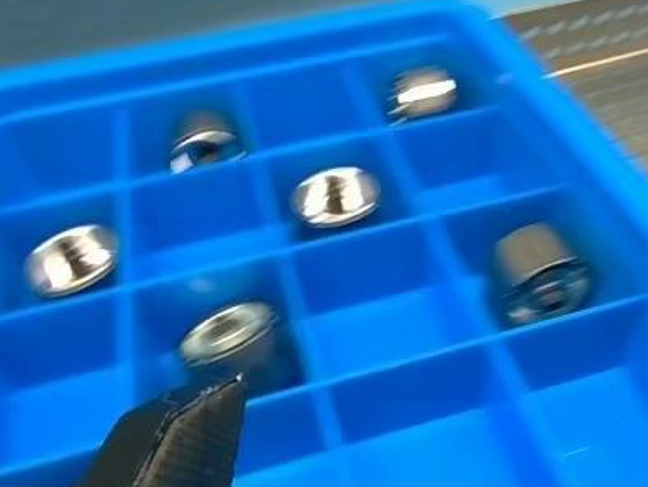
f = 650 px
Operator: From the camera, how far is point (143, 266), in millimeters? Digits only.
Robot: 256
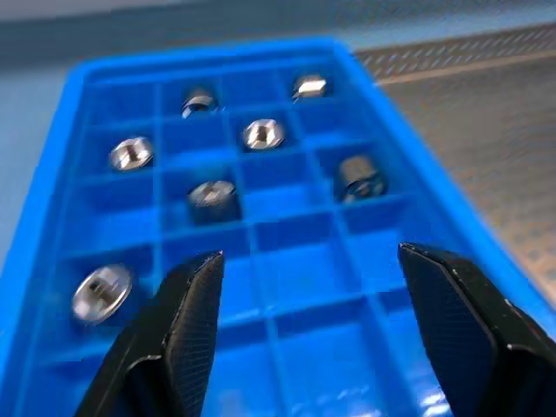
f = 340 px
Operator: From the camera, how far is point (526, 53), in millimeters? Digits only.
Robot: 400
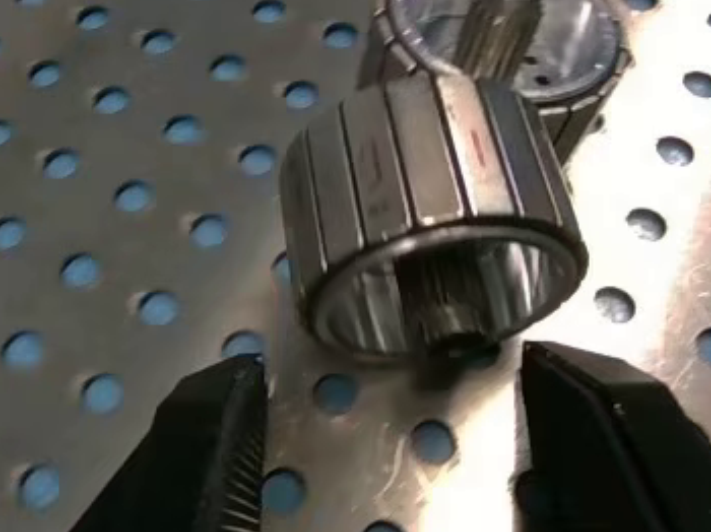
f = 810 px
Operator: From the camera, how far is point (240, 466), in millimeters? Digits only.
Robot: 88
